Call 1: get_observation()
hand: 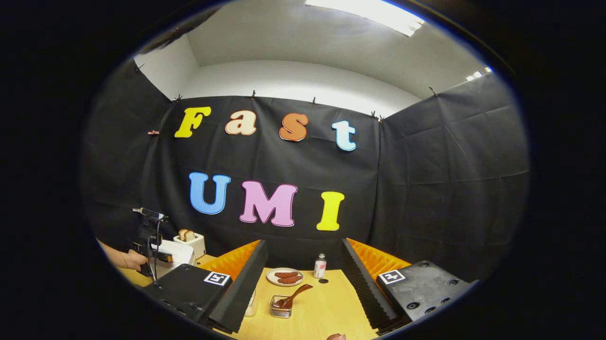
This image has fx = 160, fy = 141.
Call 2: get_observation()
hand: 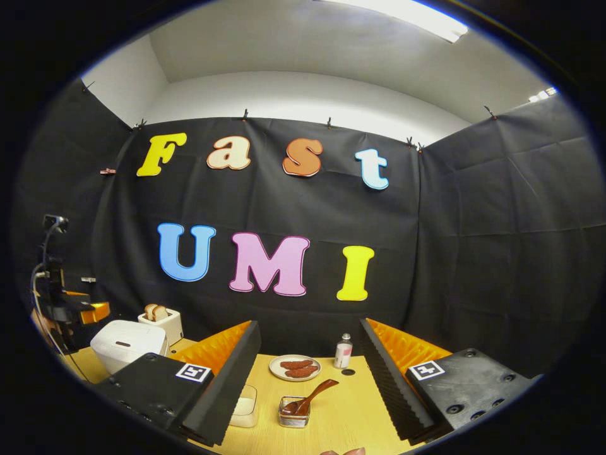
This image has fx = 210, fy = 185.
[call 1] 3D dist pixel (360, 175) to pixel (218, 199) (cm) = 102.7
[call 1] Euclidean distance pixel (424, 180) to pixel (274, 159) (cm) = 98.8
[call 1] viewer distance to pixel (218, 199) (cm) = 88.2
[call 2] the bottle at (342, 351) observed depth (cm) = 60.7
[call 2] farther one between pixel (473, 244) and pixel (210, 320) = pixel (210, 320)
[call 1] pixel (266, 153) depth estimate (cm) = 100.7
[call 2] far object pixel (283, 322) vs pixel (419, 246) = pixel (419, 246)
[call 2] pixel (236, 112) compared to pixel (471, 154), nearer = pixel (471, 154)
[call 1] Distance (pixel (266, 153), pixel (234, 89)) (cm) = 90.9
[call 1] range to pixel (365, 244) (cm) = 94.7
